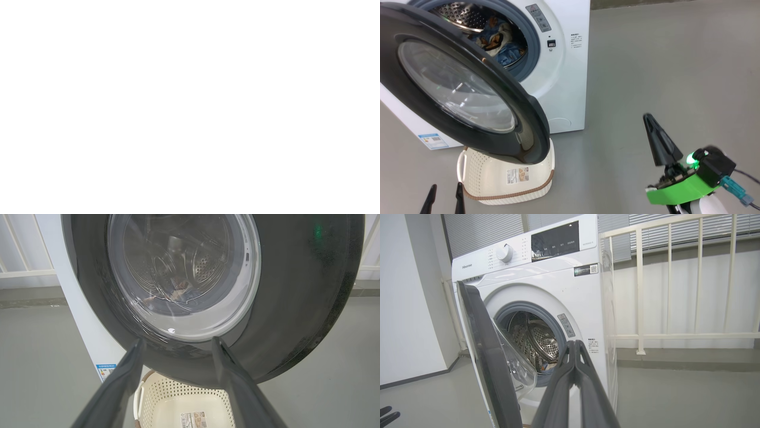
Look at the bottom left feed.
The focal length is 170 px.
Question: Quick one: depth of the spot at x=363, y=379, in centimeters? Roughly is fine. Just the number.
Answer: 67

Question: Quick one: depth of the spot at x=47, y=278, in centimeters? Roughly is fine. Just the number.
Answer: 111

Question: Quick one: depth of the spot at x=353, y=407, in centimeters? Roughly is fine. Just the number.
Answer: 57

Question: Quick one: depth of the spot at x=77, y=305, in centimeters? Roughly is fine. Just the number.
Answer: 41

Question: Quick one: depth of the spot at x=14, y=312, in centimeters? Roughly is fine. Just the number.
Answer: 101

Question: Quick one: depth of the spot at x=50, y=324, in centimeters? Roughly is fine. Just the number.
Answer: 91

